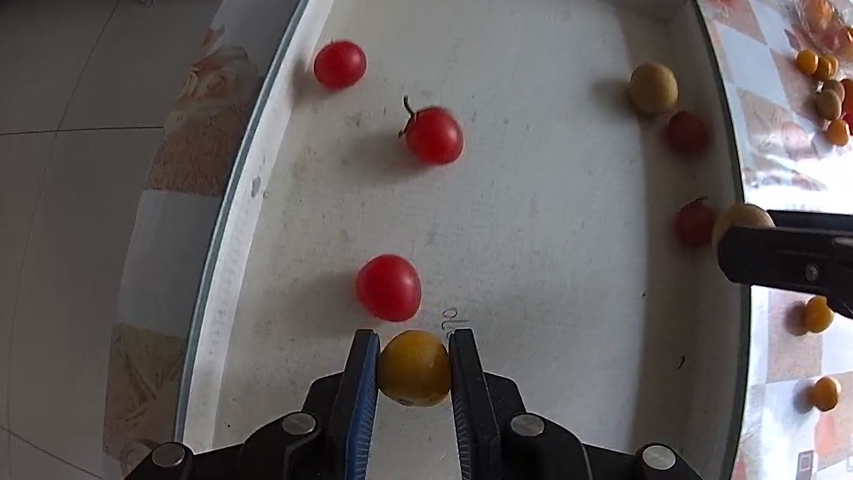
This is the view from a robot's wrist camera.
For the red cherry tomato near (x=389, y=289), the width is 2.3 centimeters.
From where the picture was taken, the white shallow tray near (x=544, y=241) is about 17.3 centimeters away.
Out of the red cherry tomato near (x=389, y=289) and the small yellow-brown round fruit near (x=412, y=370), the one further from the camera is the red cherry tomato.
